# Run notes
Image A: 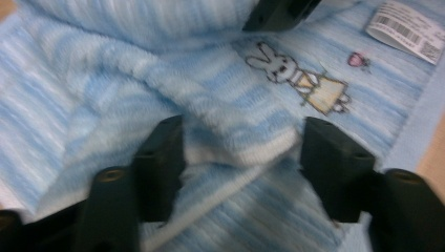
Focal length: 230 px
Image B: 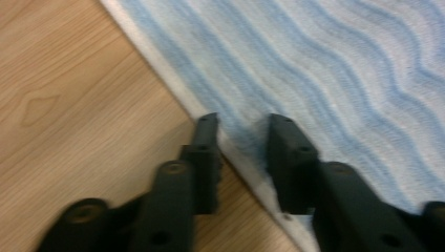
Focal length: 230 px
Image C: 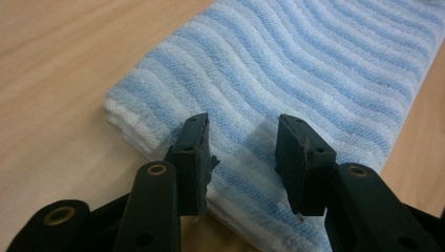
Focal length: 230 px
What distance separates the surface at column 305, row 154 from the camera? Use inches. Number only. 2.9
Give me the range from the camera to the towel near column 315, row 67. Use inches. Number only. 5.5
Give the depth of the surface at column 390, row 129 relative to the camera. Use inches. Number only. 5.2
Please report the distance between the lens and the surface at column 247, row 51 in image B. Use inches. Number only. 4.8
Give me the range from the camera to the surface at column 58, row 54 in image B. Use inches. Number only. 4.7
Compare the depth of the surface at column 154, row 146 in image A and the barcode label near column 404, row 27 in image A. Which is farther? barcode label near column 404, row 27 in image A
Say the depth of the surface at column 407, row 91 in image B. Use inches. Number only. 4.7
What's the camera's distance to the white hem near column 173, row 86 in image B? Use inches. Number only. 4.6
